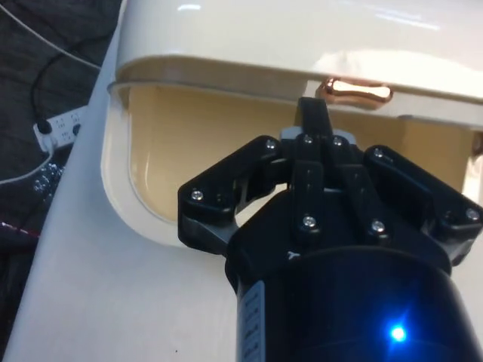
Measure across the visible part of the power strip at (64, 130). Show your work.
Physical size ≈ 8.9 cm
Edges: (59, 115), (69, 144)
Size in pixels = √((69 - 59)² + (144 - 115)²) = 31 px
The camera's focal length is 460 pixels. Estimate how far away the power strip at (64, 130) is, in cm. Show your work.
Depth = focal length · physical size / size in pixels = 460 · 8.9 / 31 = 132.1 cm
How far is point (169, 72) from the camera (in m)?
0.288
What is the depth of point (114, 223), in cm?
52.9
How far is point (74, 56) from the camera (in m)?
1.359
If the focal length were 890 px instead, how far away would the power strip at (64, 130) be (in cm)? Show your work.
Depth = focal length · physical size / size in pixels = 890 · 8.9 / 31 = 255.5 cm
